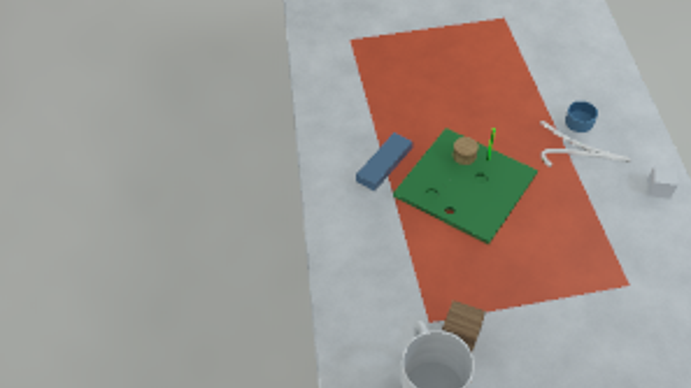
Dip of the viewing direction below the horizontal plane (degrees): 52
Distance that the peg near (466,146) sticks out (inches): 0.8
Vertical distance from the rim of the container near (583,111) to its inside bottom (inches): 0.7
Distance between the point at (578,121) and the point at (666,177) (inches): 5.6
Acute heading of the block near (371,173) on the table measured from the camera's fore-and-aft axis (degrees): 38
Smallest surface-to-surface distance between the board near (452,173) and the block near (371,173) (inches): 0.9
